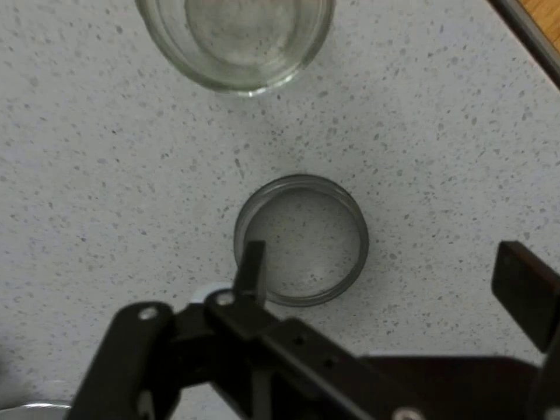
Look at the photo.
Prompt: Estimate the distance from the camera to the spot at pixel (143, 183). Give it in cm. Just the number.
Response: 26.9

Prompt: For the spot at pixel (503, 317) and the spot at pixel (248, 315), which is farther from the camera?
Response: spot at pixel (503, 317)

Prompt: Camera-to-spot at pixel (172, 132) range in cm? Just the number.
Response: 25.9

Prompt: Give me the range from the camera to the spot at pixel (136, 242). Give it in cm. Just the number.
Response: 28.1

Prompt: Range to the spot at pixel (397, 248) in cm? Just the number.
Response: 29.2

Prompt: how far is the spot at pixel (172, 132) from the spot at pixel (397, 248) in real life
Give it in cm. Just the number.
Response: 16.5

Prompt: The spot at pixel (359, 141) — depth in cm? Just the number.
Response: 26.7

